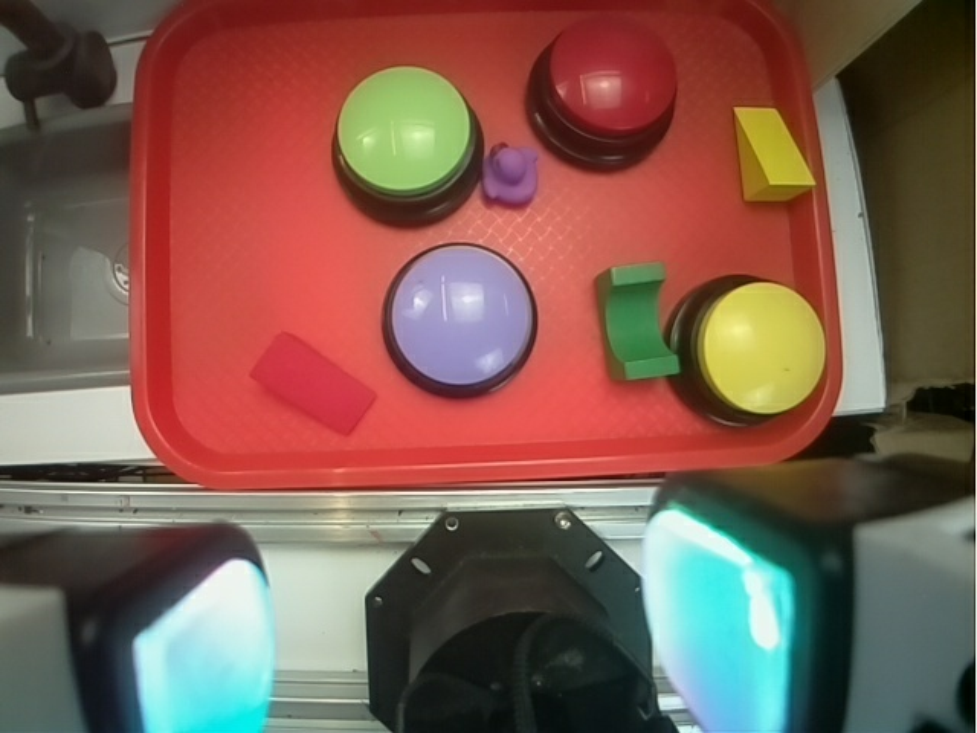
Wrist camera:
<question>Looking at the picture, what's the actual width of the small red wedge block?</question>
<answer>I'd put it at 0.032 m.</answer>
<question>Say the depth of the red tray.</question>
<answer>The camera is 0.288 m from the red tray.</answer>
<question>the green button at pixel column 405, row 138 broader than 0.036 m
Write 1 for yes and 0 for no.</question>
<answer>1</answer>
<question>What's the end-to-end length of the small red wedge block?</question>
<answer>0.063 m end to end.</answer>
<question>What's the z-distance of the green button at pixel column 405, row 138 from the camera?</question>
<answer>Roughly 0.253 m.</answer>
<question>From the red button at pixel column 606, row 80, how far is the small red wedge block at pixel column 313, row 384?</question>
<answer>It's about 0.225 m.</answer>
